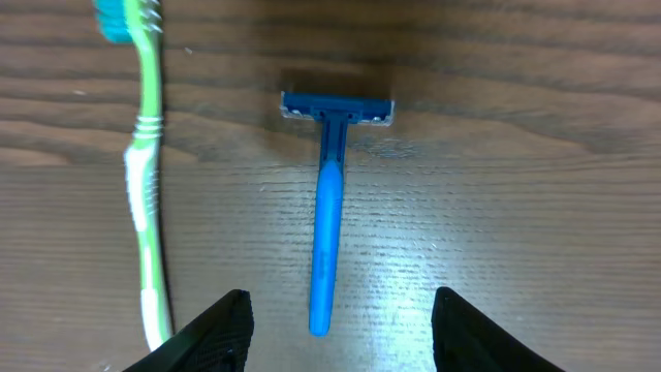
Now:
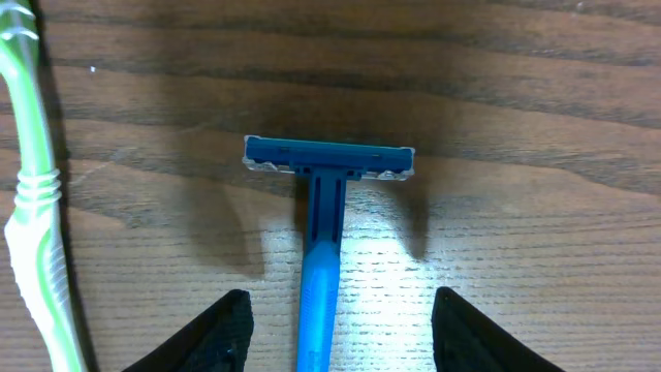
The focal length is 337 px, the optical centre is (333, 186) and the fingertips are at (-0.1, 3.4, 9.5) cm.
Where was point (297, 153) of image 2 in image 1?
[315, 101]
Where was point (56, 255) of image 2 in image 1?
[152, 176]
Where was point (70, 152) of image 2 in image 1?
[168, 106]
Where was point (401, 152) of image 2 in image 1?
[385, 102]
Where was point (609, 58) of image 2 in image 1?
[531, 41]
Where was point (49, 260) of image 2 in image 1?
[148, 179]
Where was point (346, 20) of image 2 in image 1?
[349, 17]
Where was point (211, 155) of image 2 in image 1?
[258, 108]
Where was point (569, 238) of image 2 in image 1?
[517, 177]
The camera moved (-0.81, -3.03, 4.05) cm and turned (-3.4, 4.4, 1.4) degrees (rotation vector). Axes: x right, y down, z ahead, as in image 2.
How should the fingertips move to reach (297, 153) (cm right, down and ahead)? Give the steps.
Same point in image 1: (315, 101)
Lens distortion: small
With the camera's turn undone = (315, 101) rotated by (3.4, -4.4, -1.4) degrees = (286, 79)
Parallax in y = 79 - 153 = -74 px
Pixels from centre = 79 - 186 = -107 px
Depth = (focal length * move down - pixels from centre * move ahead) / parallax = (337 * (-3.03) - (-107) * 4.05) / (-74) = (-1021.11 - (-433.35)) / (-74) = -587.76 / (-74) = 7.9 cm
Right of the camera = (x - centre x) * depth / focal length = (297 - 333) * 7.9 / 337 = -0.8 cm
Down from the camera = (y - centre y) * depth / focal length = (153 - 186) * 7.9 / 337 = -0.8 cm
Offset = (right, down, depth) - fingertips = (-0.8, -0.8, 7.9) - (-0.1, 3.4, 9.5) = (-0.7, -4.2, -1.6) cm
Would the fingertips close on that exact spot? no
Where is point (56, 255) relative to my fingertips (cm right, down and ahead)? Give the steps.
Same point in image 1: (152, 176)
Lens distortion: small
With the camera's turn undone = (152, 176) rotated by (3.4, -4.4, -1.4) degrees = (116, 160)
Parallax in y = 160 - 255 = -95 px
Pixels from centre = 160 - 186 = -26 px
Depth = (focal length * move down - pixels from centre * move ahead) / parallax = (337 * (-3.03) - (-26) * 4.05) / (-95) = (-1021.11 - (-105.3)) / (-95) = -915.81 / (-95) = 9.6 cm
Right of the camera = (x - centre x) * depth / focal length = (56 - 333) * 9.6 / 337 = -7.9 cm
Down from the camera = (y - centre y) * depth / focal length = (255 - 186) * 9.6 / 337 = 2.0 cm
Offset = (right, down, depth) - fingertips = (-7.9, 2.0, 9.6) - (-0.1, 3.4, 9.5) = (-7.8, -1.4, 0.1) cm
Would the fingertips close on that exact spot? no
